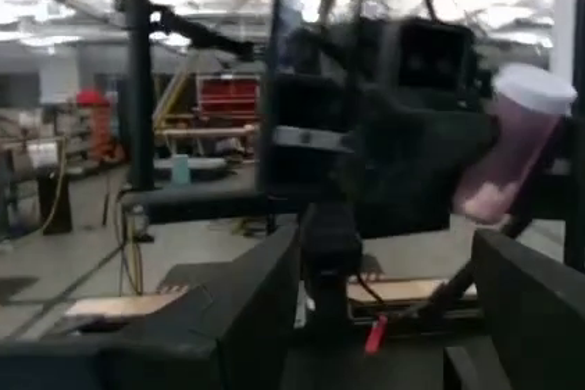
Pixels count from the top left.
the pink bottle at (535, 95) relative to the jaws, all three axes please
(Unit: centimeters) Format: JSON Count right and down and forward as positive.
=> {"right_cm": 5.7, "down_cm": -2.5, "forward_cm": 6.2}
